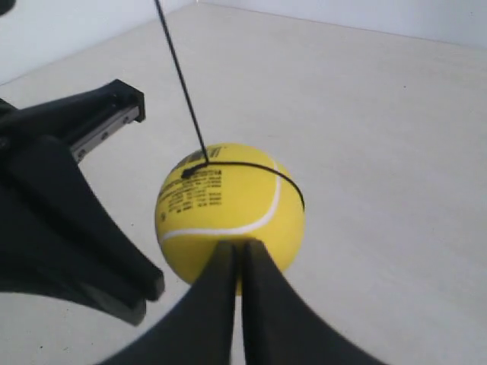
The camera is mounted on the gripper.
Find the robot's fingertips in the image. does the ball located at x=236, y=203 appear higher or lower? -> higher
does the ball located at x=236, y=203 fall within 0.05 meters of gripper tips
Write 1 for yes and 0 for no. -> 1
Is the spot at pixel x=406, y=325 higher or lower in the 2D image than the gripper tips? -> lower
